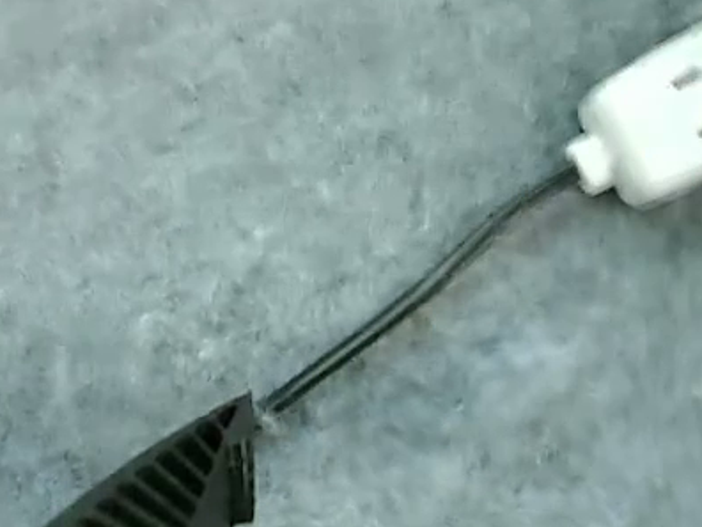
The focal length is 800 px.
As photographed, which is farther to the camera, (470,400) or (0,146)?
(0,146)

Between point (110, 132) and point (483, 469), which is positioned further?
point (110, 132)

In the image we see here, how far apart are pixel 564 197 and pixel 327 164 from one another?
0.187 feet

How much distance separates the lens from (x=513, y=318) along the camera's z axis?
191 mm

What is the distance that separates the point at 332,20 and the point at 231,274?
0.225 ft

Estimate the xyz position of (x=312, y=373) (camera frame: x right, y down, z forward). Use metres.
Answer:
(-0.009, 0.027, 0.193)

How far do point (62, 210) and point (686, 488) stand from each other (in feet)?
0.543

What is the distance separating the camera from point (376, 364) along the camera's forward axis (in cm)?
19.3

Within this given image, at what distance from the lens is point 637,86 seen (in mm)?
175

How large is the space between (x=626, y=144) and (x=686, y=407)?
6.1 centimetres

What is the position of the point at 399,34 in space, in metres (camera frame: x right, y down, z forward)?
(0.012, -0.056, 0.203)

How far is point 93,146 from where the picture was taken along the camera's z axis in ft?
0.684

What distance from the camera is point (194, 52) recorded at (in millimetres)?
209

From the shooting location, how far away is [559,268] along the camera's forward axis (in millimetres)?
192

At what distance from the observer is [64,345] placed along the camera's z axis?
20.2cm

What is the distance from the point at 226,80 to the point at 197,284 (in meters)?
0.053

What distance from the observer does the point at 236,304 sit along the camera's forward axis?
198 mm

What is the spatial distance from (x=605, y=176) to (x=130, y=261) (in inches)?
4.54

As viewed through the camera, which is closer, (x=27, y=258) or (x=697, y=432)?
(x=697, y=432)

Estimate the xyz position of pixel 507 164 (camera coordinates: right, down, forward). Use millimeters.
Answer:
(37, -23, 196)

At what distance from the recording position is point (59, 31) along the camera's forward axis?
214mm
